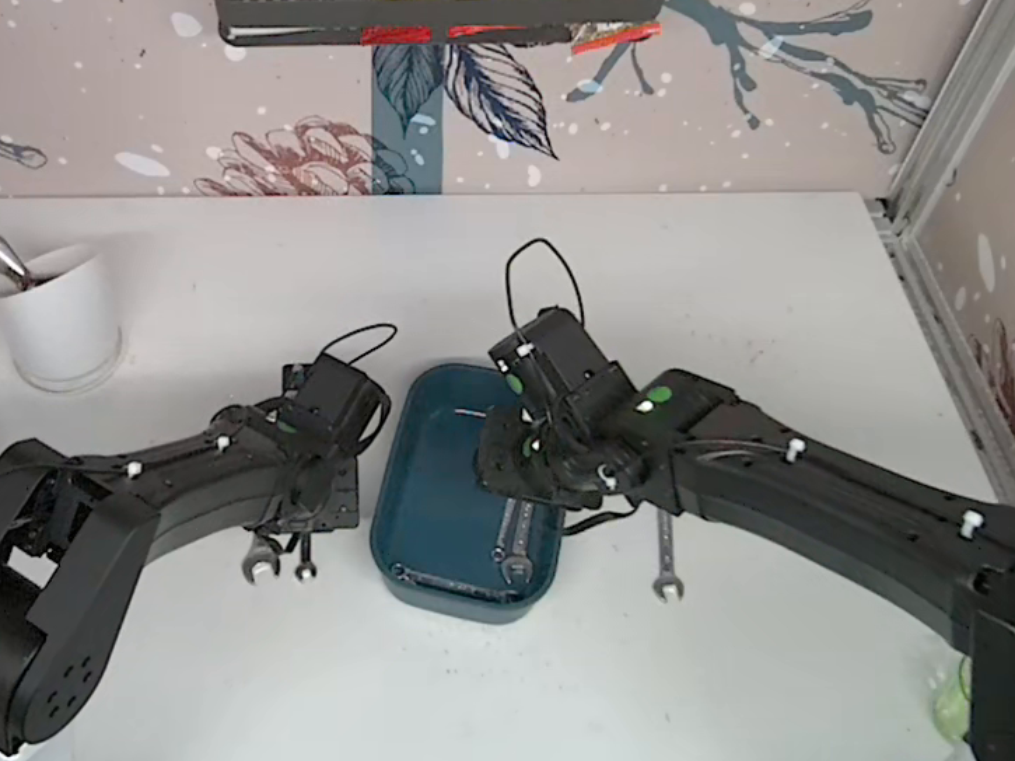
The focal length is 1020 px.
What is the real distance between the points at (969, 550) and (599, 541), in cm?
48.9
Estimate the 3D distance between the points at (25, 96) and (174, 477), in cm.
70.7
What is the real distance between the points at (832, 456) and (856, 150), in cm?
79.7
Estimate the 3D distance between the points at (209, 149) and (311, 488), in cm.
60.2
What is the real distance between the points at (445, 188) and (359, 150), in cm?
11.9
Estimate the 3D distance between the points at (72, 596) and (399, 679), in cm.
45.7
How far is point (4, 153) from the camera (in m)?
1.217
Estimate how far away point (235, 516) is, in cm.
66.4
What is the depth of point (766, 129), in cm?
121.6
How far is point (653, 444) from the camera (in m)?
0.608
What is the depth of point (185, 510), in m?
0.595
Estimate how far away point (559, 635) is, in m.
0.900
